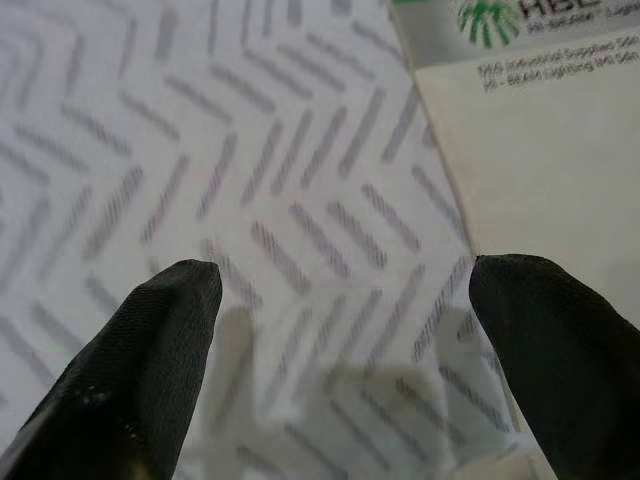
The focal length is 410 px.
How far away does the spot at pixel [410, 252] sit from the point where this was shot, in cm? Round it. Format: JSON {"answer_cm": 15}
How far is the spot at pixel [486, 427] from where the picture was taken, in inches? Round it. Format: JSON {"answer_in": 6}
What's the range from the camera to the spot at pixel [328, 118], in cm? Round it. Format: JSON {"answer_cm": 16}
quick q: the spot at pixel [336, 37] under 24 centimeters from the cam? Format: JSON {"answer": true}
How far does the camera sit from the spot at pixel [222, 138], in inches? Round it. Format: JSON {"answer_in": 6}
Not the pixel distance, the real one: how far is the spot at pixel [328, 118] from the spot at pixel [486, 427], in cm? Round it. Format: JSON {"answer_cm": 13}
